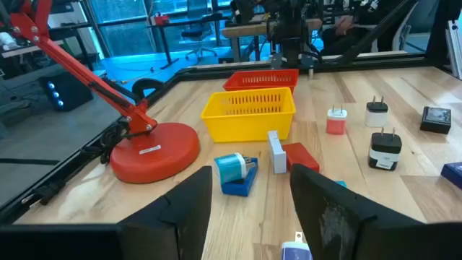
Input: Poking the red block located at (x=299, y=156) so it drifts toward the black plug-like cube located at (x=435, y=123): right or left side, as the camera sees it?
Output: left
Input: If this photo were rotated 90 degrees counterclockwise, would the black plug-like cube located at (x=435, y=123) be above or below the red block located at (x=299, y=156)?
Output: above
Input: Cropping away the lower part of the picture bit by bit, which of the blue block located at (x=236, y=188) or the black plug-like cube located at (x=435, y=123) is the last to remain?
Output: the black plug-like cube
